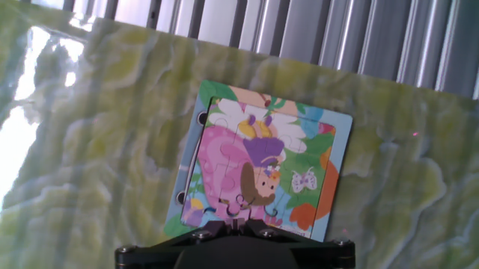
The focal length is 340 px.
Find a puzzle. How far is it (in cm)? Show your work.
Position in the image: (261, 156)
Edge pixels: (183, 156), (333, 192)
Size in pixels = sqrt((333 - 183)^2 + (192 - 156)^2) = 154 px
Real size ≈ 14.6 cm
Distance from the camera = focal length * real size / size in pixels = 340 * 14.6 / 154 = 32.2 cm
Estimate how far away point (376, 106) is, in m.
0.329
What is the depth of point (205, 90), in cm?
31.8
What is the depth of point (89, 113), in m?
0.318
